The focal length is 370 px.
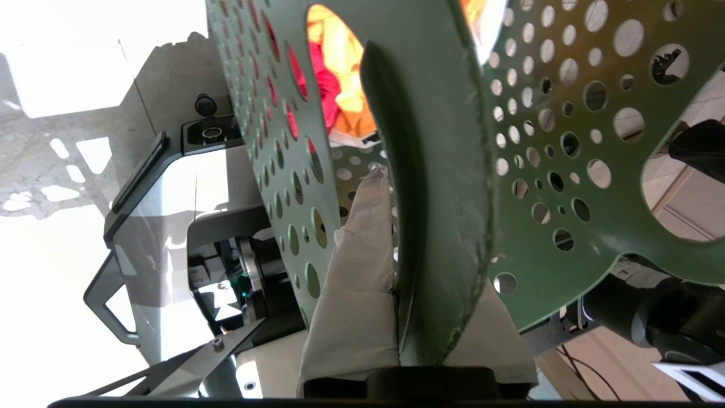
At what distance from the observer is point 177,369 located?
1.212ft
